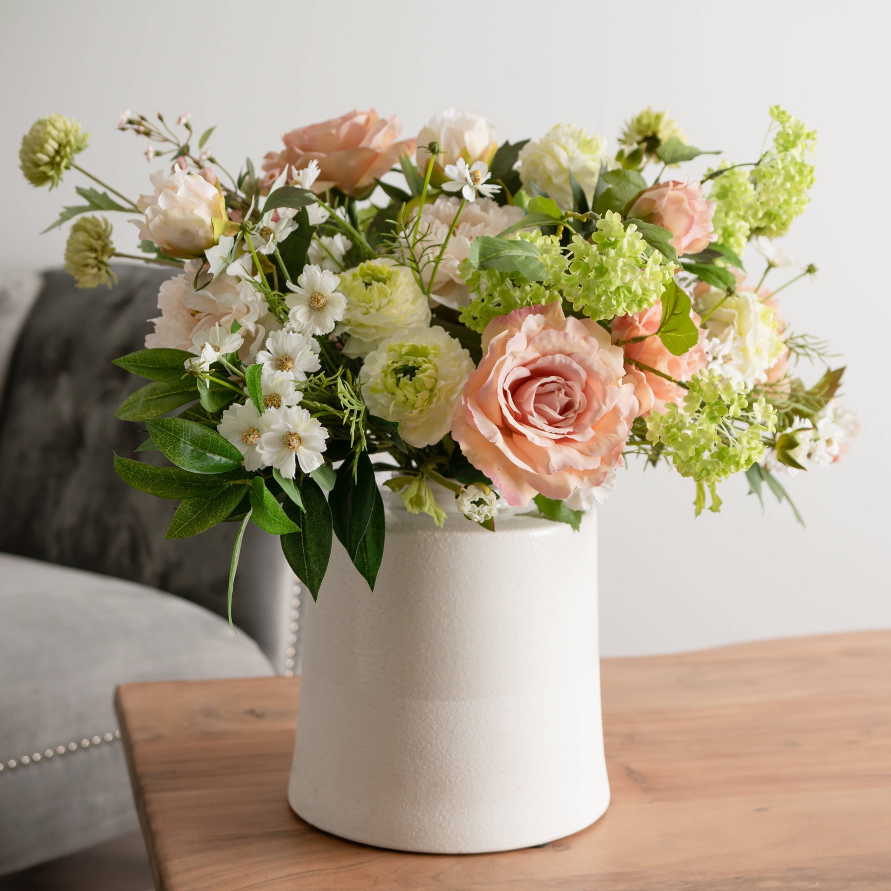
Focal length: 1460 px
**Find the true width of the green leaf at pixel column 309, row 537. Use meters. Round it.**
Something like 0.03m.

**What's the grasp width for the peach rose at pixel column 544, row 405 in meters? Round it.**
roughly 0.11m

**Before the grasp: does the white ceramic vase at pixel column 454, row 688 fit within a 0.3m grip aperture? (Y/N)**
Y

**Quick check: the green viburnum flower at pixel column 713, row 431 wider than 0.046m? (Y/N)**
Y

